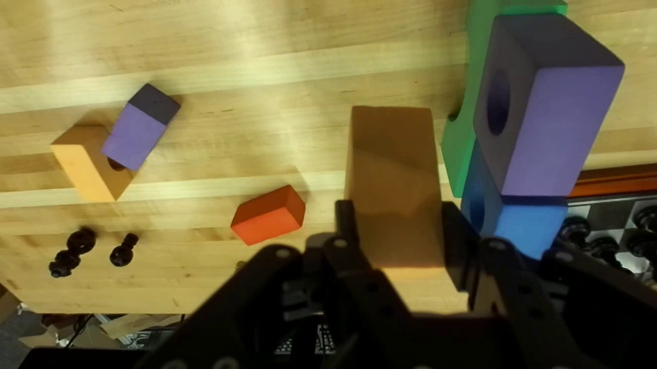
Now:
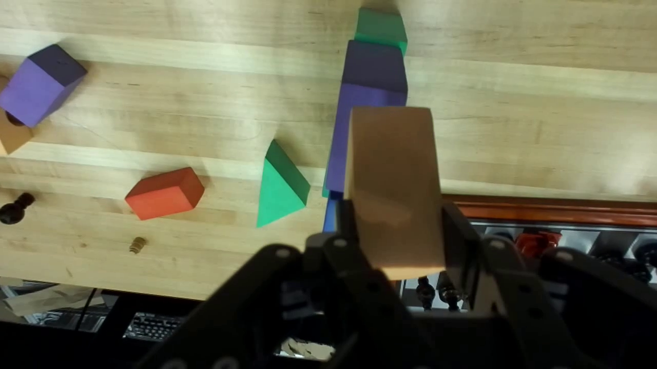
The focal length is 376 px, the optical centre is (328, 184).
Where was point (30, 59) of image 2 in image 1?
[130, 103]
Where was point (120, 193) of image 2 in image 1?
[221, 221]
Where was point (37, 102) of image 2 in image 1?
[140, 146]
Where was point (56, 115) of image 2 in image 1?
[153, 153]
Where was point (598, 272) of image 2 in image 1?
on the gripper
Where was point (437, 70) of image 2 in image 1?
hidden
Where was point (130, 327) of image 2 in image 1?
hidden
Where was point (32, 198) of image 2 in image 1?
[136, 237]
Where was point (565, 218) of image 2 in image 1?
out of view
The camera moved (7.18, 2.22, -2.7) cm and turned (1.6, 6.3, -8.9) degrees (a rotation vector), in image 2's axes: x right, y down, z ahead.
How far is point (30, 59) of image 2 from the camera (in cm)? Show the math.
Same point in image 1: (130, 103)
Lens distortion: small
With the camera's turn undone = (130, 103) rotated by (-1.6, -6.3, 8.9) degrees = (91, 74)
Shift in x = 91 - 30 = 61 px
Pixels from centre = 91 - 328 = -237 px
Depth = (focal length * move right - pixels from centre * move ahead) / shift = (376 * 7.18 - (-237) * (-2.7)) / 61 = (2699.68 - 639.9) / 61 = 2059.78 / 61 = 33.8 cm
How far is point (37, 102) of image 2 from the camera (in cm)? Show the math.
Same point in image 1: (140, 146)
Lens distortion: small
With the camera's turn undone = (140, 146) rotated by (-1.6, -6.3, 8.9) degrees = (94, 121)
Shift in x = 94 - 37 = 57 px
Pixels from centre = 94 - 328 = -234 px
Depth = (focal length * move right - pixels from centre * move ahead) / shift = (376 * 7.18 - (-234) * (-2.7)) / 57 = (2699.68 - 631.8) / 57 = 2067.88 / 57 = 36.3 cm
